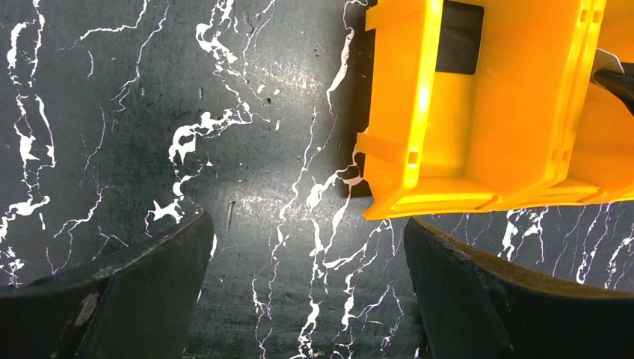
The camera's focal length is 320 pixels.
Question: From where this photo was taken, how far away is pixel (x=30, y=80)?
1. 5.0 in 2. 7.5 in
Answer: 2

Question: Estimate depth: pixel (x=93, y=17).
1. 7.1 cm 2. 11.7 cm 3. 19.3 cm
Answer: 3

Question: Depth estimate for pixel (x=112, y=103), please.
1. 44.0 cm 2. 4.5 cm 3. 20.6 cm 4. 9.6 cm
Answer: 3

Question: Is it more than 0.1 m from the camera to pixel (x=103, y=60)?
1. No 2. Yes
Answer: 2

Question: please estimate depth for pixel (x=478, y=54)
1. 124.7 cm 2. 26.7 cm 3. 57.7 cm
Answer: 2

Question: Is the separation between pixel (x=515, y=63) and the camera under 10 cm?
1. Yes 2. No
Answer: 2

